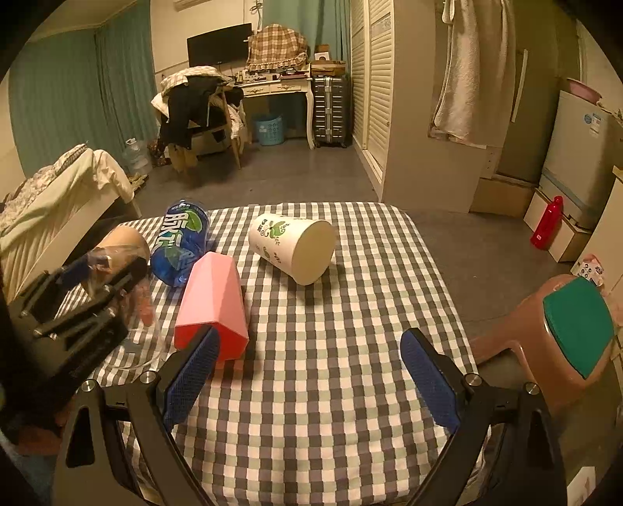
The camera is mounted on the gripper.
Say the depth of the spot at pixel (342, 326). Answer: Around 23.0 centimetres.
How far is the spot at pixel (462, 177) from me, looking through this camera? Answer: The depth is 112.8 centimetres.
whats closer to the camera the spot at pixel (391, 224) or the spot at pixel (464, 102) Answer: The closer one is the spot at pixel (391, 224).
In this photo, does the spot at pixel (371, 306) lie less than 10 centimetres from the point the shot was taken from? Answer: no
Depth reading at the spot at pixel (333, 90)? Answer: 174.3 centimetres from the camera.
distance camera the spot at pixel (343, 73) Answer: That's 172.1 centimetres.
